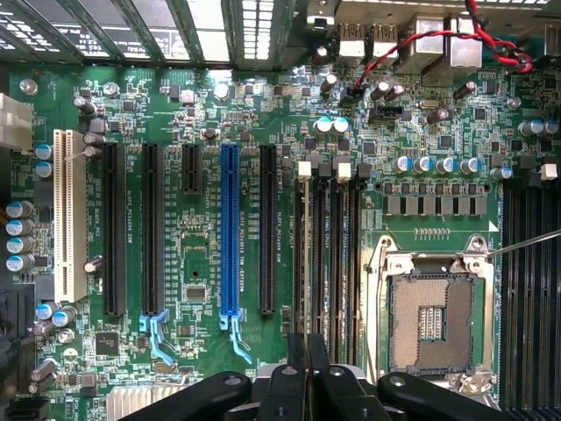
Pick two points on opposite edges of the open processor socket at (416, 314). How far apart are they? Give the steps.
Actual span ≈ 7.8 cm
Edge pixels: (366, 315), (492, 314)
Apparent span = √((492 - 366)² + (315 - 314)²) = 126 px
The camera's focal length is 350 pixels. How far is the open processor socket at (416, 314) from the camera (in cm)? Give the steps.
Depth = focal length · actual span / apparent span = 350 · 7.8 / 126 = 21.7 cm
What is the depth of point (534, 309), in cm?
20.6
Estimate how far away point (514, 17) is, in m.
0.173
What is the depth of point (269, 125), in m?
0.193
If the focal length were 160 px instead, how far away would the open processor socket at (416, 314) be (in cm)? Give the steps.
Depth = focal length · actual span / apparent span = 160 · 7.8 / 126 = 9.9 cm
